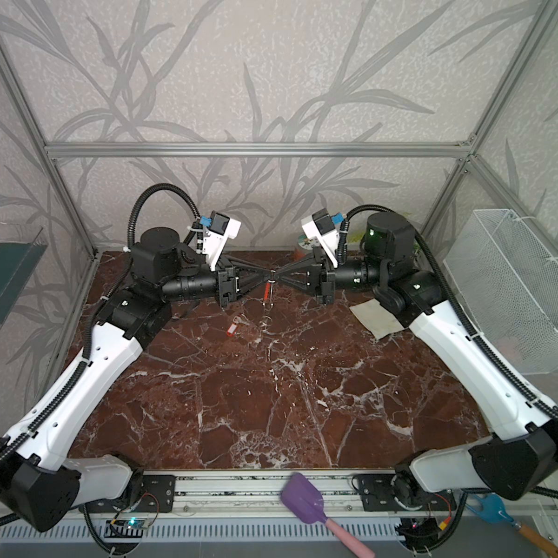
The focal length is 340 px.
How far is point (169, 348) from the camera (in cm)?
98.5
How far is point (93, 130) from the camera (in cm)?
94.6
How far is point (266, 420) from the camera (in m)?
0.860
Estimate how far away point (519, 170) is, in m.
0.840
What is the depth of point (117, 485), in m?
0.616
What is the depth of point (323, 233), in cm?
55.1
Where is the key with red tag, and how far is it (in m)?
(236, 321), 1.050 m
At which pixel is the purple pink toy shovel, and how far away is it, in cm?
(300, 497), 73.6 cm
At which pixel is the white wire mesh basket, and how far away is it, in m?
(540, 328), 0.630 m
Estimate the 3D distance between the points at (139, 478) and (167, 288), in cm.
39.2
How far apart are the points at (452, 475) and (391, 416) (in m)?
0.311
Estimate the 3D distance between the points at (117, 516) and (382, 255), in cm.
73.2
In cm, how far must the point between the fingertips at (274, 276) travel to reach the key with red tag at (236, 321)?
46.3
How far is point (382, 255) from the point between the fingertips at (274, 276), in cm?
18.2
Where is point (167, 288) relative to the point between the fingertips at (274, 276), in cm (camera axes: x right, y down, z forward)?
-18.1, 2.1, -5.4
